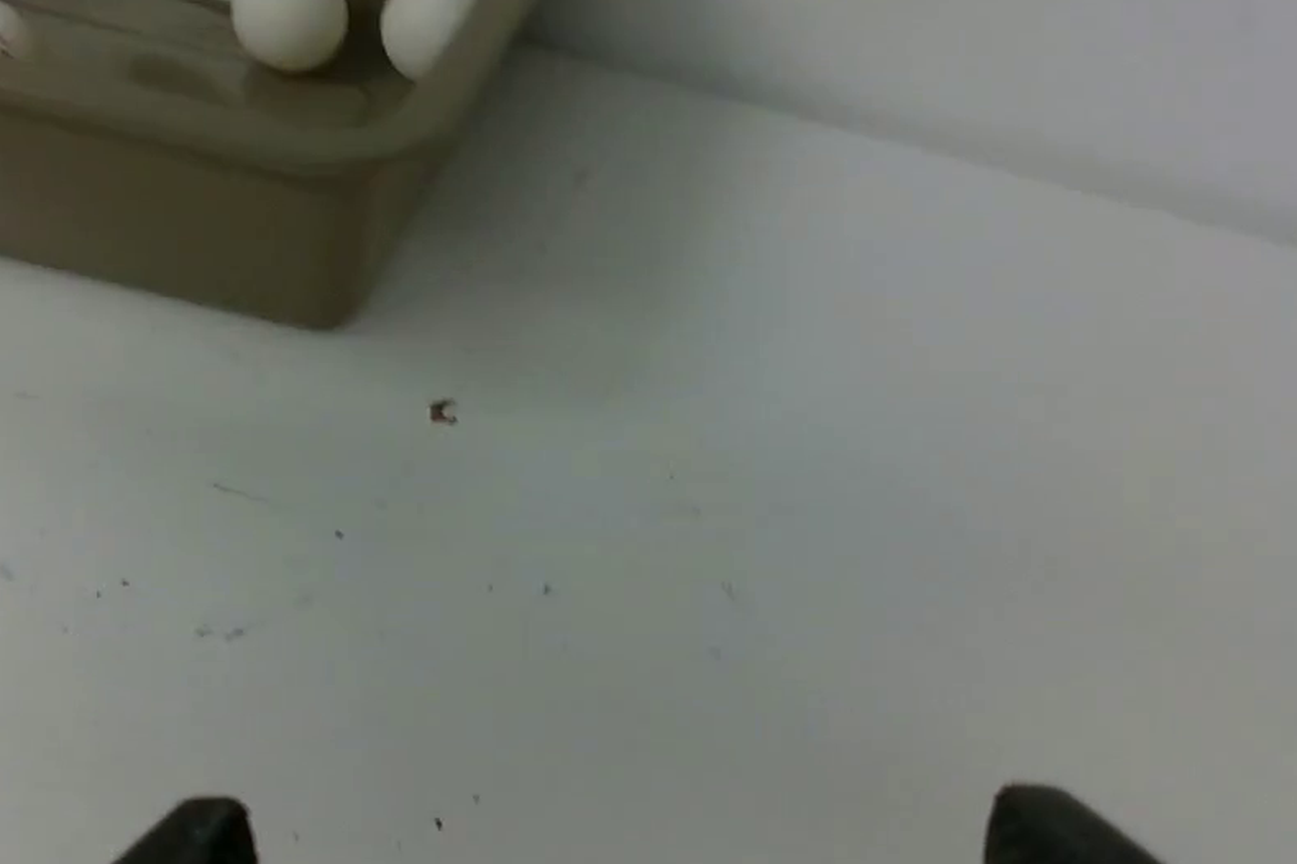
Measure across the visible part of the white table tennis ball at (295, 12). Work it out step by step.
Actual size ≈ 4.0 cm
Edge pixels: (232, 12), (347, 12)
Size in the image = 347 - 232 = 115 px
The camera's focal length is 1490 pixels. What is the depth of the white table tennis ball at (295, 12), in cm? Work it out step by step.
Distance from the camera = focal length · actual size / size in the image = 1490 · 4.0 / 115 = 51.8 cm
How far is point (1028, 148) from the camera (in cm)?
54.7
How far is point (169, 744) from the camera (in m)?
0.375
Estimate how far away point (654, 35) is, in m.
0.568
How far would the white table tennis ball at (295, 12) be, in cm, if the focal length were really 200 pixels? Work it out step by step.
Distance from the camera = focal length · actual size / size in the image = 200 · 4.0 / 115 = 7.0 cm
